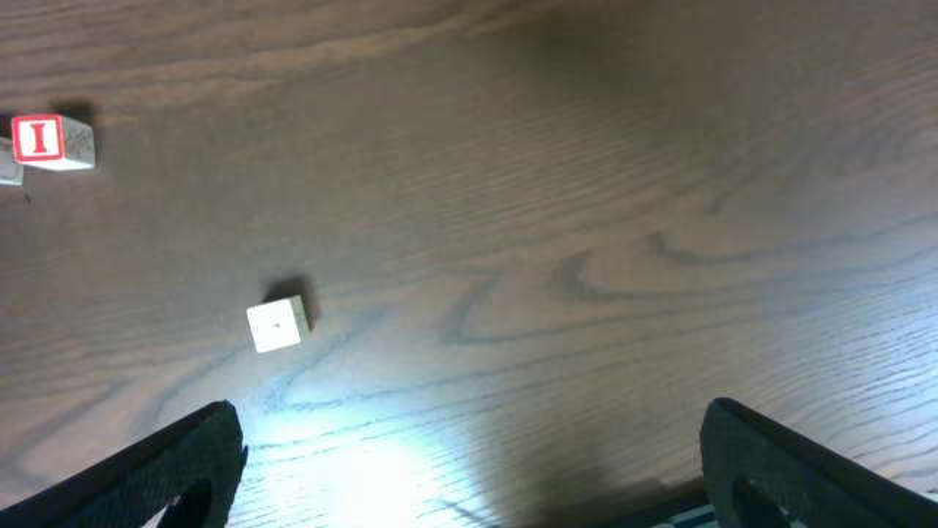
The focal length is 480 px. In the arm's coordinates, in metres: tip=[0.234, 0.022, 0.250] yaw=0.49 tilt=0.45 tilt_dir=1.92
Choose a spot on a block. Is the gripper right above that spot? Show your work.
Block: pixel (53, 140)
Where the gripper would land: (441, 314)
Offset right in the picture ≈ -0.254 m
Offset up in the picture ≈ 0.115 m
Picture right, in the arm's axes = (cos(yaw), sin(yaw)) = (cos(0.49), sin(0.49)) = (0.882, 0.471)
Picture up, in the arm's axes = (-sin(yaw), cos(yaw)) = (-0.471, 0.882)
Move = offset right · picture right + offset up · picture up = -0.254 · (0.882, 0.471) + 0.115 · (-0.471, 0.882) = (-0.278, -0.018) m
New position = tip + move = (0.234, 0.022) + (-0.278, -0.018) = (-0.044, 0.004) m
Distance to move = √((-0.278)² + (-0.018)²) = 0.279 m
Lined up (within 0.02 m)? 0.279 ≥ 0.02, so no
